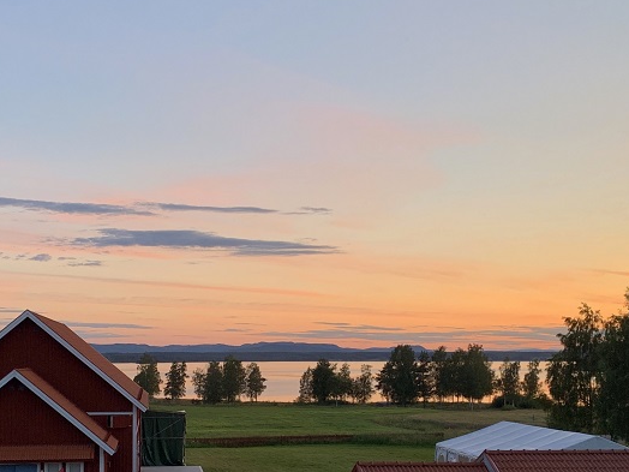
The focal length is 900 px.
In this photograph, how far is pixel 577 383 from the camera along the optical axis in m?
57.6

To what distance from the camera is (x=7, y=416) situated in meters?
29.6

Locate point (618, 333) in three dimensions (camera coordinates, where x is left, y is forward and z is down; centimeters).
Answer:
(-1766, 5481, 574)

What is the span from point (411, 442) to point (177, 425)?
19.6 m

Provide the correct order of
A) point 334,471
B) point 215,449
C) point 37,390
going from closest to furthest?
1. point 37,390
2. point 334,471
3. point 215,449

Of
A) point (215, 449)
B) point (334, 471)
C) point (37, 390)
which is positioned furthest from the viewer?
point (215, 449)

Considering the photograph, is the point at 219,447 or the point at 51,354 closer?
the point at 51,354

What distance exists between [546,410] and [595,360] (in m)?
5.48

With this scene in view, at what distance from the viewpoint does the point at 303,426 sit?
2628 inches

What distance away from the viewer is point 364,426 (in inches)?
2680

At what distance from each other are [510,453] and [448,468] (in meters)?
1.66

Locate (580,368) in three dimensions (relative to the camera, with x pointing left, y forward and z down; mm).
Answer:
(-16311, 57595, 8220)

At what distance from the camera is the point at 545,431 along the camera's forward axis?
114ft

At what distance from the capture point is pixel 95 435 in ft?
98.0

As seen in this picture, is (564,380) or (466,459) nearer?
(466,459)

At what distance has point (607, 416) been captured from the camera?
53.7 metres

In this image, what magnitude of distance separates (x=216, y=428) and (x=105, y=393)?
31891 mm

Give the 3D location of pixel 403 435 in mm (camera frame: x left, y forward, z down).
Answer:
(-5607, 57611, 12682)

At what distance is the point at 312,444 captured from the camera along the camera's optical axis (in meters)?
55.5

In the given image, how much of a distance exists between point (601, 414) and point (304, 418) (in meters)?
28.1

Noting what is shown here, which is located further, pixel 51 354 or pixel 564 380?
pixel 564 380

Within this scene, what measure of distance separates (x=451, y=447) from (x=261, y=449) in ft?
61.1

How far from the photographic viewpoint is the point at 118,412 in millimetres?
33519
